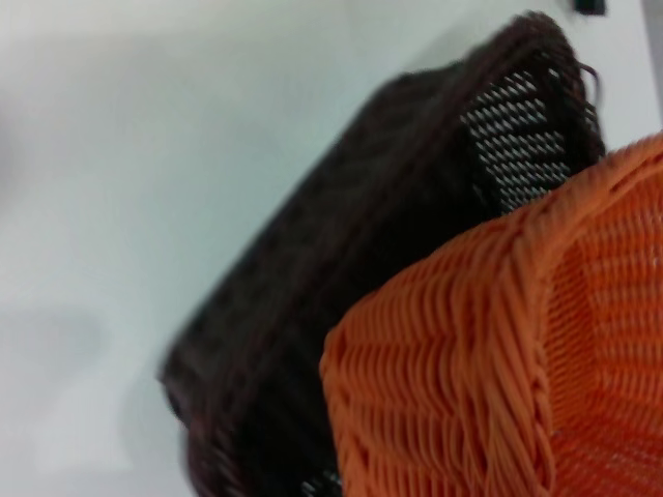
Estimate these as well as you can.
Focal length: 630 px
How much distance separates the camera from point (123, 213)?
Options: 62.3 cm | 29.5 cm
29.5 cm
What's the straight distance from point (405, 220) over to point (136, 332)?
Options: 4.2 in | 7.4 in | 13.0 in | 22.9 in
7.4 in
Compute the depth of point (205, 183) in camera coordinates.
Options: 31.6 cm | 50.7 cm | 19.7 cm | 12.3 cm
31.6 cm
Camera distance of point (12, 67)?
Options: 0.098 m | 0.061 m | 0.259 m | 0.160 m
0.259 m
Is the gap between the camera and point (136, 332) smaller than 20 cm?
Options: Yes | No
No
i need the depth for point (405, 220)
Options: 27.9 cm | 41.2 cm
41.2 cm
